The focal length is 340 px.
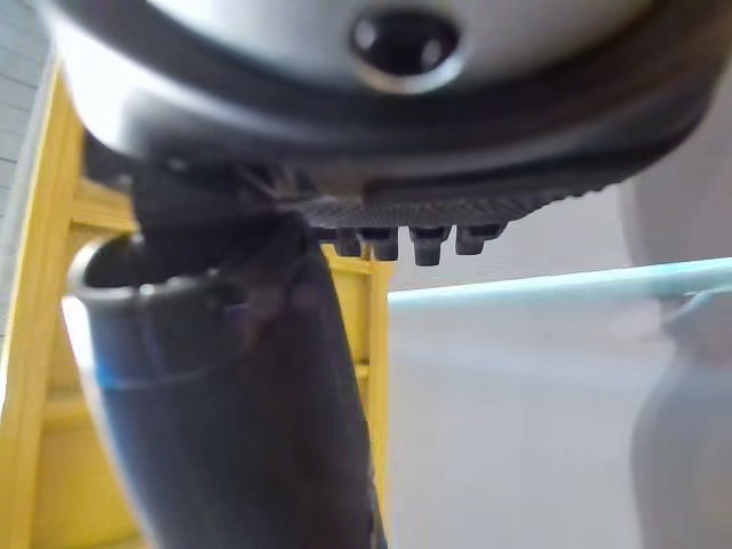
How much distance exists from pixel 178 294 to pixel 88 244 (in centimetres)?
10.5

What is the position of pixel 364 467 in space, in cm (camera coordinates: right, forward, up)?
(-0.2, 7.2, -3.9)

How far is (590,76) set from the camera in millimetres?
42

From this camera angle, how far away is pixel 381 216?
0.061m

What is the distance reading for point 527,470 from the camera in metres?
0.607

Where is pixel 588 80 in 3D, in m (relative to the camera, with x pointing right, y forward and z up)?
(0.026, 0.042, 0.024)

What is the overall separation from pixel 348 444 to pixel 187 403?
31 mm

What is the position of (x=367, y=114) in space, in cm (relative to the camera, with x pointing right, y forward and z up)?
(-0.1, 4.4, 2.1)

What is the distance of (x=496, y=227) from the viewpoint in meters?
0.087

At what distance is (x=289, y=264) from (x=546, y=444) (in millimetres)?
688

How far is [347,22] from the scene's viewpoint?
4.0 centimetres

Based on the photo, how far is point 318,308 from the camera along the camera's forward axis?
62 millimetres

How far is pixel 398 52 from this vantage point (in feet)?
0.140

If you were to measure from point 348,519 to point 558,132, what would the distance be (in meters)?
0.075

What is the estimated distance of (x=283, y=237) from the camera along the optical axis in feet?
0.186

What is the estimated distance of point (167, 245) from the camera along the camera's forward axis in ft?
0.169

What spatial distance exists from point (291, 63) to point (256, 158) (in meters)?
0.013
